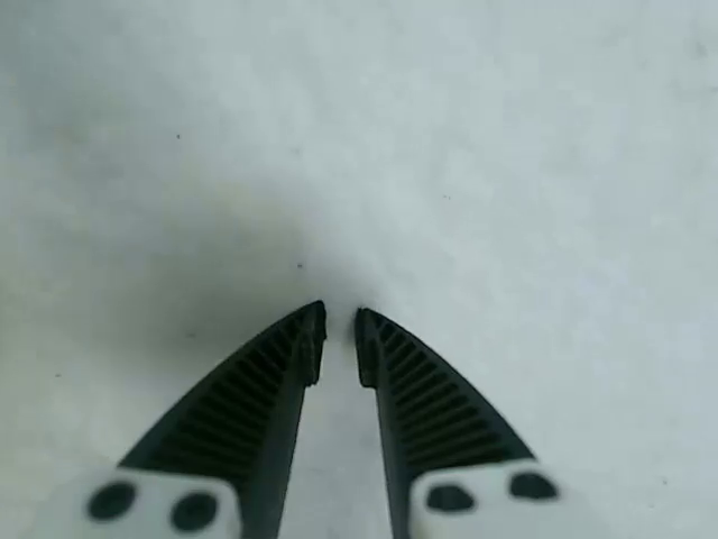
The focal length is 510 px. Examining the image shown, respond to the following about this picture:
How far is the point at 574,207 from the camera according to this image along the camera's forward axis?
0.111 metres

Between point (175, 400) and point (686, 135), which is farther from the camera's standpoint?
point (175, 400)

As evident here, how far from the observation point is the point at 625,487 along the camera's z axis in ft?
0.475

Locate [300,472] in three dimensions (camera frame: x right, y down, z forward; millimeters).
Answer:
(-15, 60, 147)

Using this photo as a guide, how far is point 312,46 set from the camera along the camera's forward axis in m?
0.100

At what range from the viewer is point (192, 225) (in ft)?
0.380

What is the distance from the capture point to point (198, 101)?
4.11 inches

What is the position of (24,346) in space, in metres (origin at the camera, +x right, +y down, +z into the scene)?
(-0.084, 0.021, 0.130)

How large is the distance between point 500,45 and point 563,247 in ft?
0.151

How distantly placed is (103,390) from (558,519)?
0.375ft

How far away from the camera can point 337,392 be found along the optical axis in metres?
0.135

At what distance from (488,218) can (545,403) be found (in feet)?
0.180

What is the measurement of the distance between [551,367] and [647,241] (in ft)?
0.124

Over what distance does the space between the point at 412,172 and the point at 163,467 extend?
0.073 m

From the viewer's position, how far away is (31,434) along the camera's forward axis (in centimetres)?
14.2

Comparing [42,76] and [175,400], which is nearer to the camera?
[42,76]

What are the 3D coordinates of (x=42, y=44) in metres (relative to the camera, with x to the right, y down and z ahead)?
(-0.061, -0.043, 0.101)

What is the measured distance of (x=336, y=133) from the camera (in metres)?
0.106

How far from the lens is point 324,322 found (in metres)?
0.124
